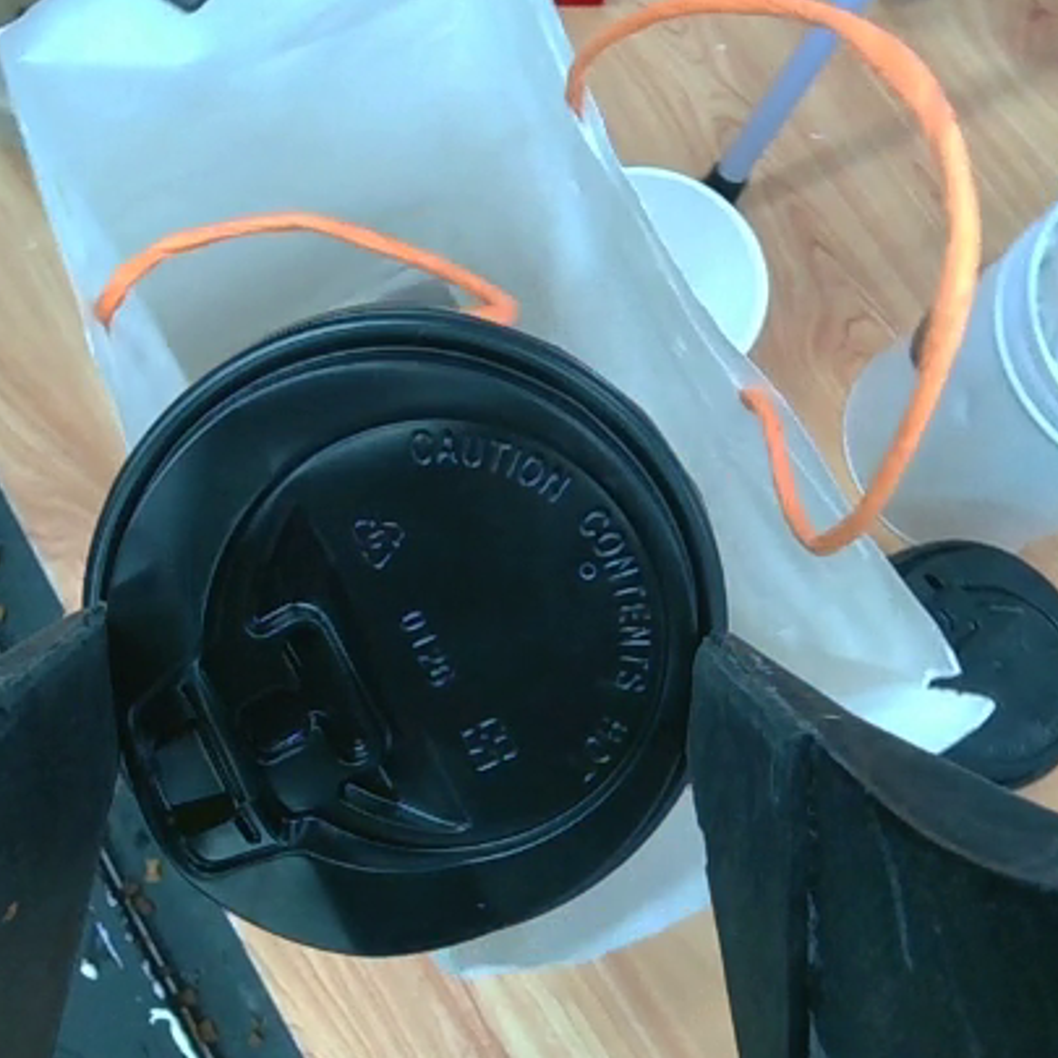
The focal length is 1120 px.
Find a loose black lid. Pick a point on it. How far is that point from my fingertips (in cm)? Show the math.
Where the fingertips would meet: pixel (403, 644), depth ≈ 14.9 cm
Loose black lid: pixel (991, 649), depth ≈ 38.2 cm
Ahead = object depth - fingertip depth = 38.2 - 14.9 = 23.3 cm
Right of the fingertips ≈ 19.2 cm
Down from the fingertips ≈ 3.0 cm
Total distance = sqrt(ahead^2 + right^2 + down^2) = sqrt(23.3^2 + 19.2^2 + 3.0^2) = 30.3 cm
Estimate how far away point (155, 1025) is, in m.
0.43
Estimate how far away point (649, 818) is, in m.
0.14
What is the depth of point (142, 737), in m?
0.14
